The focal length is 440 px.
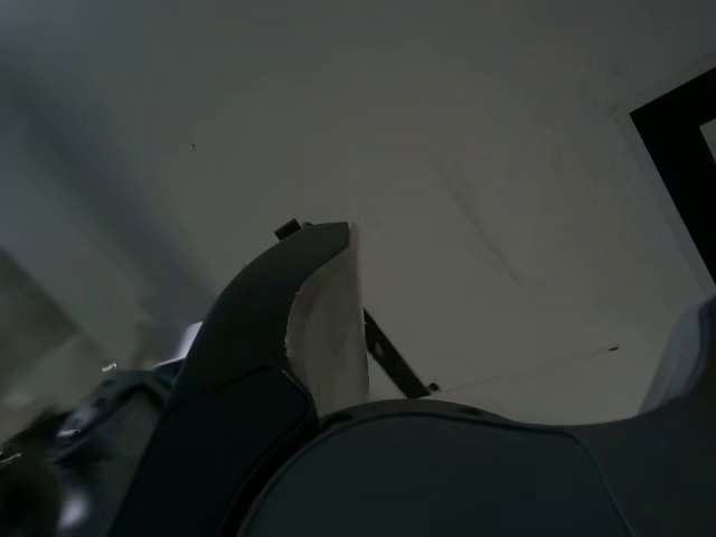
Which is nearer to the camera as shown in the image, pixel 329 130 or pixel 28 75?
pixel 329 130

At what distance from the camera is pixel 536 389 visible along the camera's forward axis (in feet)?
0.872

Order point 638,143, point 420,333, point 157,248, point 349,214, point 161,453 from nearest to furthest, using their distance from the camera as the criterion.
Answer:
point 161,453 → point 638,143 → point 349,214 → point 420,333 → point 157,248

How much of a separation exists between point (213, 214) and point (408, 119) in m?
0.148

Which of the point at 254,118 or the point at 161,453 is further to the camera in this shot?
the point at 254,118

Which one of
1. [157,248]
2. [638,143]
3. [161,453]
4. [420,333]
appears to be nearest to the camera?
[161,453]

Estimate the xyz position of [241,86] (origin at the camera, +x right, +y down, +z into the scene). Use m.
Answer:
(-0.062, -0.099, 0.236)

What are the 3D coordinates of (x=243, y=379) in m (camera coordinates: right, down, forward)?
(-0.018, 0.018, 0.071)

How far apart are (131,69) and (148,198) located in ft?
0.279

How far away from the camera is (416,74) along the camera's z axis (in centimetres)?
20.1

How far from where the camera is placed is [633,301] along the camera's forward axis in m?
0.217

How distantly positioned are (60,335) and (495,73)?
46.7cm

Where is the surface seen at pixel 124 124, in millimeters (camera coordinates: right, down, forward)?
(-148, -93, 279)

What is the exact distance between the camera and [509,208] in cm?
21.7

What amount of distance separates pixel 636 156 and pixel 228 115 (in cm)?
20.6

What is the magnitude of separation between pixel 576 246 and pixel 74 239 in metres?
0.372

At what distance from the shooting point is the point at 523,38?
179 millimetres

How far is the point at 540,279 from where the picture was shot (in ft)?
0.752

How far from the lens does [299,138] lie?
23.9 cm

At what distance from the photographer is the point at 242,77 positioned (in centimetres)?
23.3

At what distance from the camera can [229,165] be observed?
0.265 m

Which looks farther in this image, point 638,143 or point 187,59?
point 187,59

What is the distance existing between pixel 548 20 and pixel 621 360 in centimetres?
17.6
